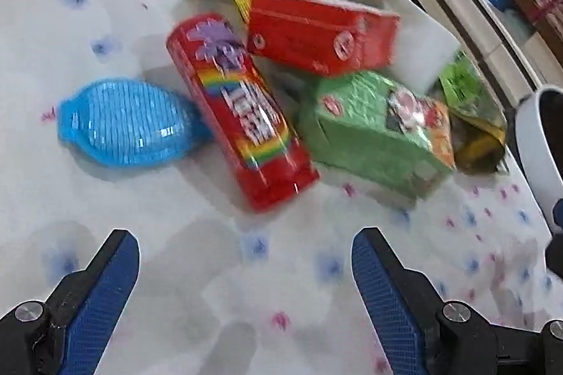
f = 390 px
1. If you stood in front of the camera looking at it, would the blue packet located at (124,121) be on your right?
Yes.
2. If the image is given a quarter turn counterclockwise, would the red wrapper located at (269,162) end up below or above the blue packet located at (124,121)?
Above.
